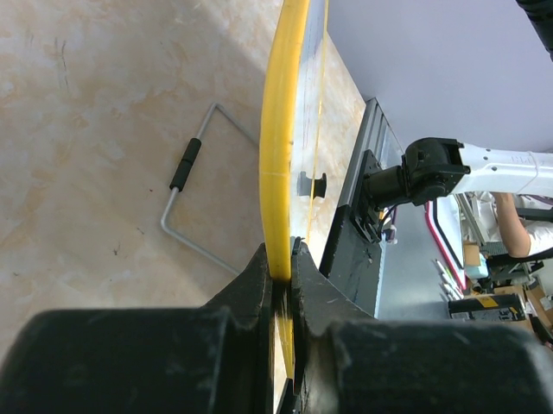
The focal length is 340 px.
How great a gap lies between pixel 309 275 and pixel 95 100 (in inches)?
8.43

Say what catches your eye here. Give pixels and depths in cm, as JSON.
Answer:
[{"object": "whiteboard", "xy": [285, 129], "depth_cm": 7.6}]

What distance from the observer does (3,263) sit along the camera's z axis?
0.557ft

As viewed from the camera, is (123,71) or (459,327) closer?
(459,327)

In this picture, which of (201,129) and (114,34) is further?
(201,129)

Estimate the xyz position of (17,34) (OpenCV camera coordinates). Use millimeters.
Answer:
(-161, -106, 205)

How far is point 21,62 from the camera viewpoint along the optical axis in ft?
0.662

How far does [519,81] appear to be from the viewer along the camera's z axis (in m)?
0.687

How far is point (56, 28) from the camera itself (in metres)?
0.225

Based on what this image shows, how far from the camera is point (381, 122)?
2.538 ft

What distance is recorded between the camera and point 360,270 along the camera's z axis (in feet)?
1.587

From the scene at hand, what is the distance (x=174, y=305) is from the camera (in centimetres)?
23.9

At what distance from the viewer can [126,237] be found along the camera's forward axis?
0.225 m

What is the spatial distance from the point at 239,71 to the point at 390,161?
18.60 inches

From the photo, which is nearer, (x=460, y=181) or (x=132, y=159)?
(x=132, y=159)

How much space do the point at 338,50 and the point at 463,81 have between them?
0.275 meters

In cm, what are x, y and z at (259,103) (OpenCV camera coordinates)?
(-2.5, -12.3, 39.7)

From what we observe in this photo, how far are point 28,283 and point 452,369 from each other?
210mm
